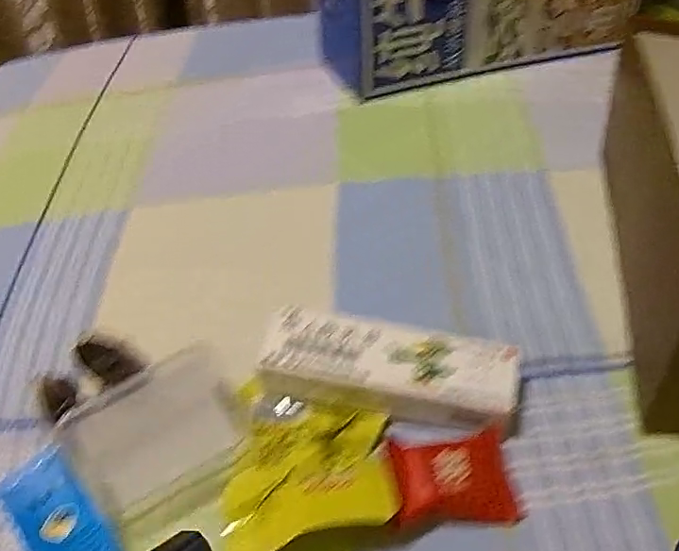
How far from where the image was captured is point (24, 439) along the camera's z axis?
35.7 centimetres

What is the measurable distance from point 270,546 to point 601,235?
288 millimetres

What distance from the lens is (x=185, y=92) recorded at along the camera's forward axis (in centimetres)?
59.1

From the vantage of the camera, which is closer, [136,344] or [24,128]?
[136,344]

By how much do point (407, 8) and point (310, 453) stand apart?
1.160ft

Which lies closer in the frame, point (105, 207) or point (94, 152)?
point (105, 207)

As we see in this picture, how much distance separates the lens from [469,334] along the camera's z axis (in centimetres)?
38.4

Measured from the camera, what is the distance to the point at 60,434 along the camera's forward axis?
327mm

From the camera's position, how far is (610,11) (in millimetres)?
579

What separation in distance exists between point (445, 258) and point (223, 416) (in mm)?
165

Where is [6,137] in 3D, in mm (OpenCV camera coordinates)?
(-300, -130, 575)

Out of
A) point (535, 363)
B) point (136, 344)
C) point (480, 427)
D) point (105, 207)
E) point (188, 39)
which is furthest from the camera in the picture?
point (188, 39)

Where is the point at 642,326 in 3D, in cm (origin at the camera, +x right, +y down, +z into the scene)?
(15.8, 2.5, 34.3)

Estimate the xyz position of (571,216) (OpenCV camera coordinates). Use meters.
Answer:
(0.152, -0.041, 0.448)

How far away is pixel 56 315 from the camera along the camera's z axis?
419 mm

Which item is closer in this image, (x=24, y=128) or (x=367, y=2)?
(x=367, y=2)

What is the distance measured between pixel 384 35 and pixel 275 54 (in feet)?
0.47

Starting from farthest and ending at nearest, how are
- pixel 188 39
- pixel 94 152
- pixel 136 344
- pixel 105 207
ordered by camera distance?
1. pixel 188 39
2. pixel 94 152
3. pixel 105 207
4. pixel 136 344

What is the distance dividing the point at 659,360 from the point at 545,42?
1.221 ft

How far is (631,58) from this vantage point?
391 mm

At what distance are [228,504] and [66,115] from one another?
1.378 ft

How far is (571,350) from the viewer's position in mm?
370

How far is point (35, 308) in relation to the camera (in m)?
0.42
